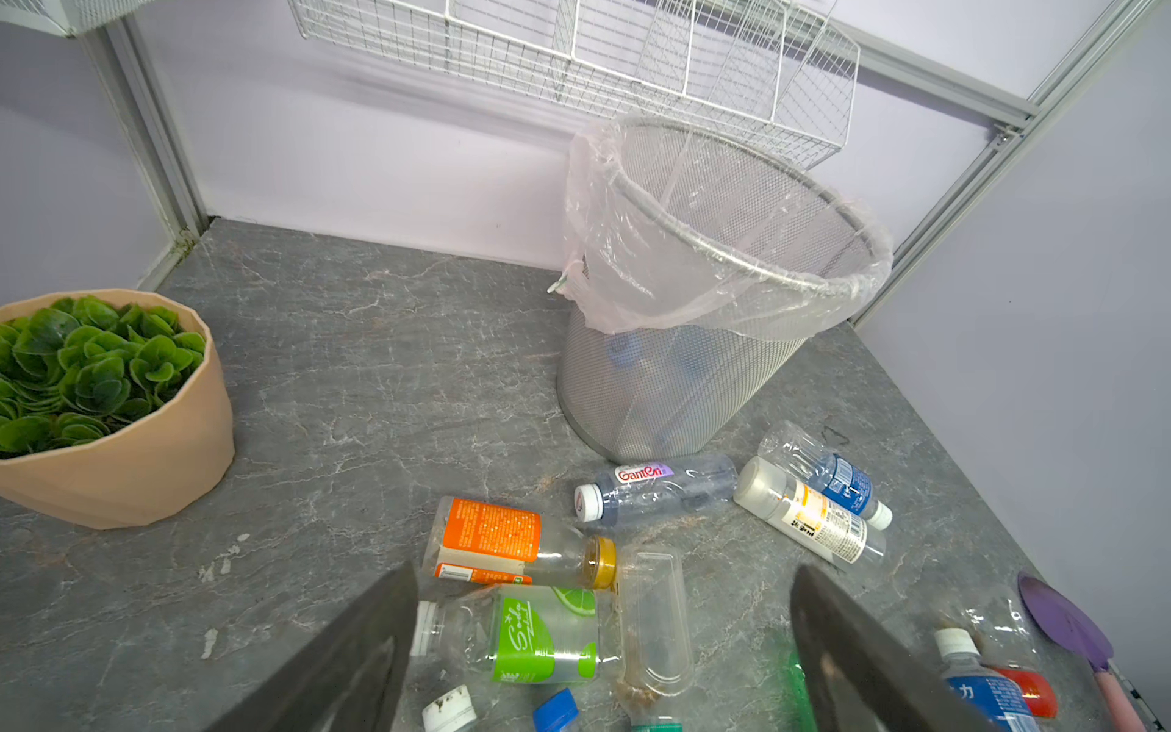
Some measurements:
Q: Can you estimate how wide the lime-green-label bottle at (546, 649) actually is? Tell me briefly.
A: Approximately 0.073 metres.
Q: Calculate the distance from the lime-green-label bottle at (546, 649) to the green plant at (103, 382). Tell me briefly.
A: Estimated: 0.337 metres.
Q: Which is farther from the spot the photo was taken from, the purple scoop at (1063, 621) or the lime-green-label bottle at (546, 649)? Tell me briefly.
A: The purple scoop is the farther one.
